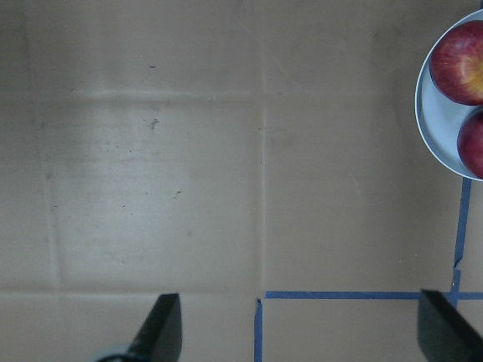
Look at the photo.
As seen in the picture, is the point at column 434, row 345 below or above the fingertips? Below
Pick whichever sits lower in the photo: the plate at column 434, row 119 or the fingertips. The fingertips
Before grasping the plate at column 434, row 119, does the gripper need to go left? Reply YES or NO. NO
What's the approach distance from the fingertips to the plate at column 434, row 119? Approximately 266 millimeters
